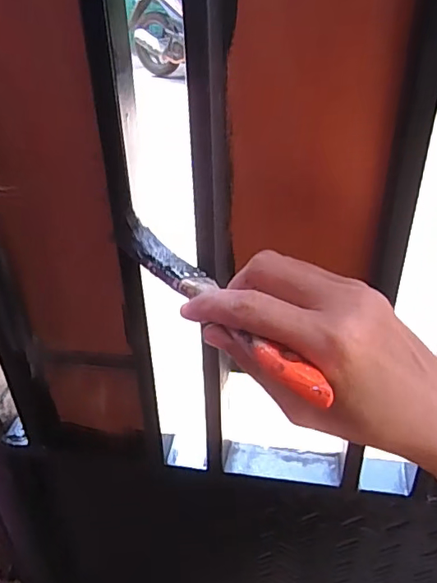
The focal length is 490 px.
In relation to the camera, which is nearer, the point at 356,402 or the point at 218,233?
the point at 356,402

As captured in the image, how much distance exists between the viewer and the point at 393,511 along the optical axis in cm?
48.5

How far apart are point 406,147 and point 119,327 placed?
22.4 cm

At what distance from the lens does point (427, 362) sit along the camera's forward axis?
0.22 m

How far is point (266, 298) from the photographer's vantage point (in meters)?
0.22

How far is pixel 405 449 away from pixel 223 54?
21.6 centimetres

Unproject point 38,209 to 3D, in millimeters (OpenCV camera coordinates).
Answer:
(-122, -56, 337)

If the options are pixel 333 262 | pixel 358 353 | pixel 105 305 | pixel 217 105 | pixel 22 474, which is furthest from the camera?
pixel 22 474

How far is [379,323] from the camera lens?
20.6 cm

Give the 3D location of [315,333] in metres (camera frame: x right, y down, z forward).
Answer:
(0.039, 0.017, 0.201)

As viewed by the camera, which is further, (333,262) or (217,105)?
(333,262)

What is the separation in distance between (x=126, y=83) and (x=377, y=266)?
0.583 feet

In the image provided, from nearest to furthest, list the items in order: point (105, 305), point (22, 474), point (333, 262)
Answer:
point (333, 262) → point (105, 305) → point (22, 474)

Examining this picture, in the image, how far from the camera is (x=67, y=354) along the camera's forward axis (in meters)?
0.41

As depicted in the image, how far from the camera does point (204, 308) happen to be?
9.04 inches

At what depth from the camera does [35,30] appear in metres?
0.29

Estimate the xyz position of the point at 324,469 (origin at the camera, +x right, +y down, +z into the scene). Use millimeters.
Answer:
(92, 153, 431)

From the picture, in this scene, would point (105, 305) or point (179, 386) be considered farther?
point (179, 386)

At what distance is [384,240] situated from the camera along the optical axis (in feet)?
0.93

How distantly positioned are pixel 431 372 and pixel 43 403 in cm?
34.5

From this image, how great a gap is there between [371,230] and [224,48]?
5.11 inches

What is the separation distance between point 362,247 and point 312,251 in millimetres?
30

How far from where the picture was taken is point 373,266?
29.0 centimetres
